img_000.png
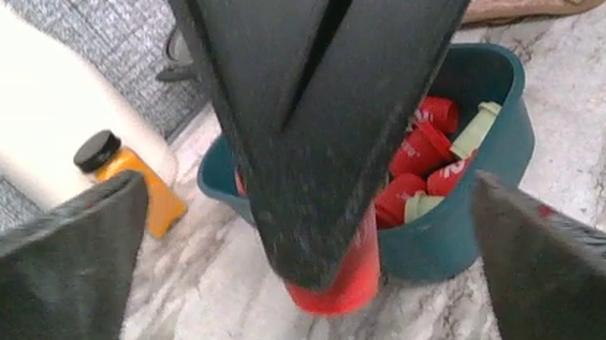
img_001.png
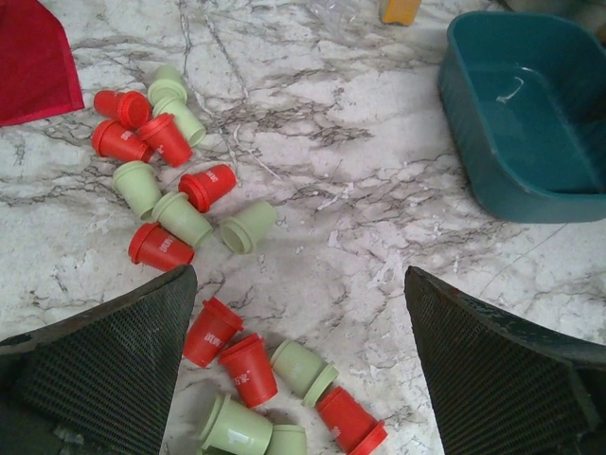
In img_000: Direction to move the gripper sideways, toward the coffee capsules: right.
